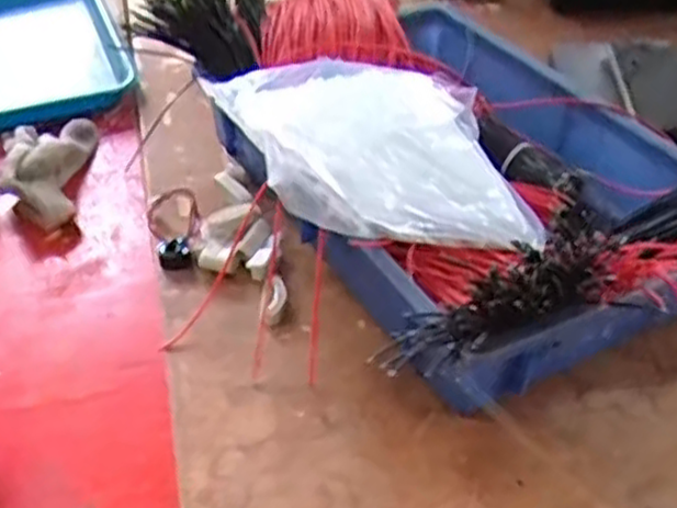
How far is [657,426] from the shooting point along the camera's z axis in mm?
537

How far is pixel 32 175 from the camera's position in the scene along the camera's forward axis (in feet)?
2.29

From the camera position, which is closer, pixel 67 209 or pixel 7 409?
pixel 7 409

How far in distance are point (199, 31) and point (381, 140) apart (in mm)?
245

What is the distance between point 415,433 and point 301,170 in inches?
7.51

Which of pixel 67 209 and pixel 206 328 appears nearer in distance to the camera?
pixel 206 328

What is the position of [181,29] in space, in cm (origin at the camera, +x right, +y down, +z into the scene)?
(-14.5, -20.7, 75.9)

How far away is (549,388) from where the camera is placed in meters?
0.55

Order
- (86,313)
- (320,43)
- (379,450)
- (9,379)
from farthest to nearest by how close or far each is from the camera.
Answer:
(320,43), (86,313), (9,379), (379,450)

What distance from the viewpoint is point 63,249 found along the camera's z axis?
694 millimetres

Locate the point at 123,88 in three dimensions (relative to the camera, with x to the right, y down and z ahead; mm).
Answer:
(-224, -173, 857)

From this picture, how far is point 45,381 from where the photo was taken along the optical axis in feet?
1.92

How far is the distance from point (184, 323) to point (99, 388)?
0.252 feet

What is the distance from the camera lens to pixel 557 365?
0.56 meters

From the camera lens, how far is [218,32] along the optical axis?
2.452 feet

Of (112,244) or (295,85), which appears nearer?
(295,85)

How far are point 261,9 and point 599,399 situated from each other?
464 millimetres

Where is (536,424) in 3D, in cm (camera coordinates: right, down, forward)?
(12.8, 11.1, 53.2)

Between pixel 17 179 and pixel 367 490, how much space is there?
409 mm

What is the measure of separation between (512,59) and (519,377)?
0.38 metres

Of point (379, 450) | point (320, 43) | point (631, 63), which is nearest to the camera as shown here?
point (379, 450)

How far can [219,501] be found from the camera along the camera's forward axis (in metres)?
0.49

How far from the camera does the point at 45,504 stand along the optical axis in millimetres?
505
